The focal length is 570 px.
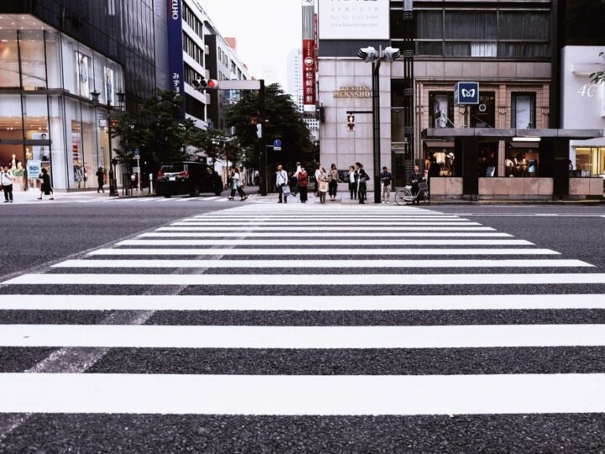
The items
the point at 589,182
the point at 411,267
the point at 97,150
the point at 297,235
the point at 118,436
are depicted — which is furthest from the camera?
the point at 97,150

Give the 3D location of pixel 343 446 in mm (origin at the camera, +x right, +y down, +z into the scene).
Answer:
(179, 964, 2521)

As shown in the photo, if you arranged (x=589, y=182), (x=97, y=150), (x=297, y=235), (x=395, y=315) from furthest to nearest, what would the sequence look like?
(x=97, y=150) → (x=589, y=182) → (x=297, y=235) → (x=395, y=315)

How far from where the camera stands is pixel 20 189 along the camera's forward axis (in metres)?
35.2

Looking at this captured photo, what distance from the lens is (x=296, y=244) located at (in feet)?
31.0

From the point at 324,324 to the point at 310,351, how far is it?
706mm

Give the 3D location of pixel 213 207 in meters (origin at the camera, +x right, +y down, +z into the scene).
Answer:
(-3.14, -0.70, 20.31)

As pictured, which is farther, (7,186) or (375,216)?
(7,186)

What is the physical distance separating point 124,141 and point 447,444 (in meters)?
38.0

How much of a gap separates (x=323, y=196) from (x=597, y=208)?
10.2 meters

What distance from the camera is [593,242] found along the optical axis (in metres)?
9.48

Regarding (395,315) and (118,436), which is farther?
(395,315)

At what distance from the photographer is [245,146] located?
40812mm

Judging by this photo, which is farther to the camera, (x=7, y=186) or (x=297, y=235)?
(x=7, y=186)

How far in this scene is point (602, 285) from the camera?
6012 mm

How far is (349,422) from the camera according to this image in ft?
9.05

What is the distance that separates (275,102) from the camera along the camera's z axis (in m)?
40.3

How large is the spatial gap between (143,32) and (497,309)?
54.8 metres

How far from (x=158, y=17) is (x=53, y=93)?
27.2 m

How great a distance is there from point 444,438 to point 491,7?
38.9m

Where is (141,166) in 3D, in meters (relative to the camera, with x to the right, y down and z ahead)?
(-12.39, -4.69, 44.09)

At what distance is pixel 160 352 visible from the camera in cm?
388

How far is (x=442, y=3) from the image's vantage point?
119 feet
